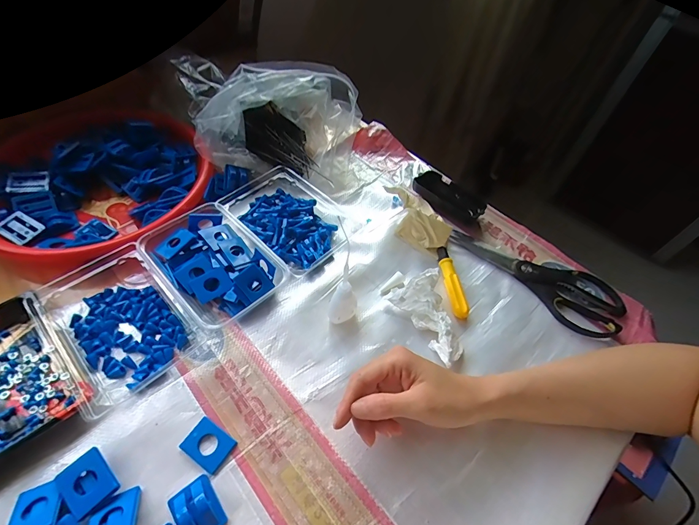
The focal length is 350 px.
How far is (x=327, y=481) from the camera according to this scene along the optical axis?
0.313 m

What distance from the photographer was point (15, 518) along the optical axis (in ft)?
0.898

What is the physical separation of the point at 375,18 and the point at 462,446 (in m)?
1.429

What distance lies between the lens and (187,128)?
558mm

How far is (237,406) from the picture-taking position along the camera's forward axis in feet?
1.135

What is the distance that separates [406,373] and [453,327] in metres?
0.128

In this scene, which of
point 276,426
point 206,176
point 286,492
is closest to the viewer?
point 286,492

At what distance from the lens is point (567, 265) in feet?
1.595

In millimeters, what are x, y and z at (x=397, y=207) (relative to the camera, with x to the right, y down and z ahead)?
(73, -84, 535)

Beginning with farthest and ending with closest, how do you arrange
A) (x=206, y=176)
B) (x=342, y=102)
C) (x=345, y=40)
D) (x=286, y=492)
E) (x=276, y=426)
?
(x=345, y=40) > (x=342, y=102) > (x=206, y=176) > (x=276, y=426) > (x=286, y=492)

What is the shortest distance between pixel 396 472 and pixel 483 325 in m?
0.193

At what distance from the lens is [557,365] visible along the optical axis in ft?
1.131

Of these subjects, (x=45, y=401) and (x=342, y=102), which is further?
(x=342, y=102)

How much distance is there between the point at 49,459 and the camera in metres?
0.312

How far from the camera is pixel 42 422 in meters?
0.327

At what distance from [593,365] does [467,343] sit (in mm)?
120

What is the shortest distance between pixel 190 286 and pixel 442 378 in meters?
0.288

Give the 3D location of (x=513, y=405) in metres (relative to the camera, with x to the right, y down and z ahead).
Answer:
(0.150, 0.131, 0.320)

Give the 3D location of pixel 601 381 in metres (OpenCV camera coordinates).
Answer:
(0.245, 0.116, 0.341)

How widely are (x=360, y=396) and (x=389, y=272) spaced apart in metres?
0.190

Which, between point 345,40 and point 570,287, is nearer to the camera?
point 570,287

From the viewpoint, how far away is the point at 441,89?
1386 mm

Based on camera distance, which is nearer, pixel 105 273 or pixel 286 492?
pixel 286 492
